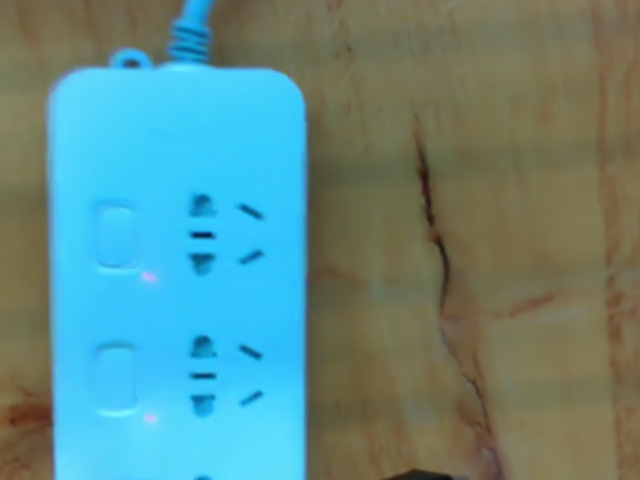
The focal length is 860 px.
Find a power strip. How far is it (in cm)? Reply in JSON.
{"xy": [180, 138], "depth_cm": 24.9}
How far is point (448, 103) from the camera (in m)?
0.28
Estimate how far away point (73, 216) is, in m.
0.25
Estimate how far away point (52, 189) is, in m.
0.25
